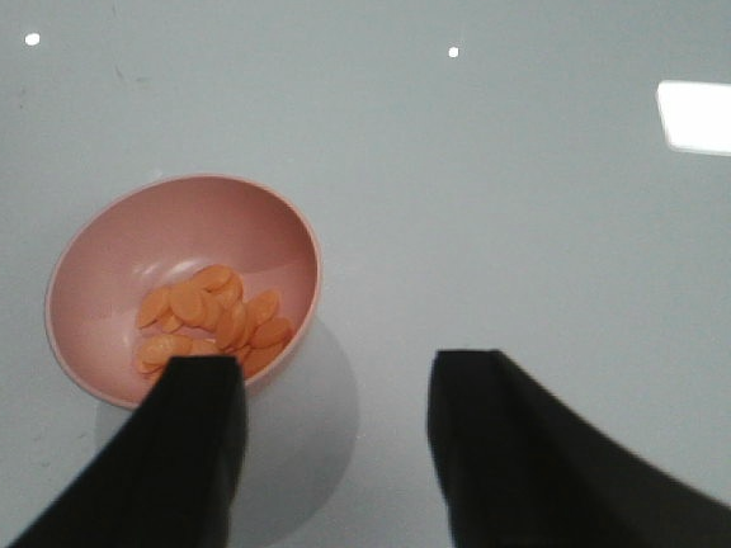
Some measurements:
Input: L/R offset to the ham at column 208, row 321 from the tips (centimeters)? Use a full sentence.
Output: The arm's lateral step to align the jaws with the ham at column 208, row 321 is 6.5 cm to the left.
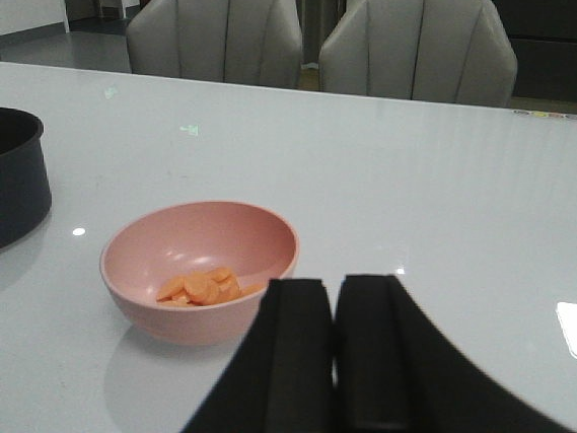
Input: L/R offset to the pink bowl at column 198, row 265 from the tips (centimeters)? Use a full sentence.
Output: The arm's lateral step to align the jaws with the pink bowl at column 198, row 265 is 10.6 cm to the left.
